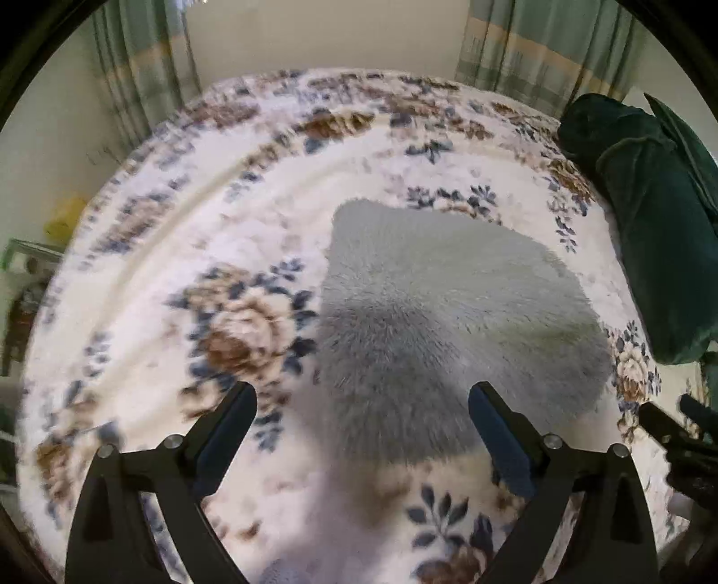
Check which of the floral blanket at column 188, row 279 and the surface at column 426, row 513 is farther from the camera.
floral blanket at column 188, row 279
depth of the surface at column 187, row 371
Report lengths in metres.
0.246
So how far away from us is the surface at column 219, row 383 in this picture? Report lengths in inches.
9.7
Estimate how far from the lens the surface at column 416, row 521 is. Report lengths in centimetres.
19.9
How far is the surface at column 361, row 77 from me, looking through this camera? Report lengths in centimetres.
67.9
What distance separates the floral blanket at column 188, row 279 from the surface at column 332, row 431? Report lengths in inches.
10.0
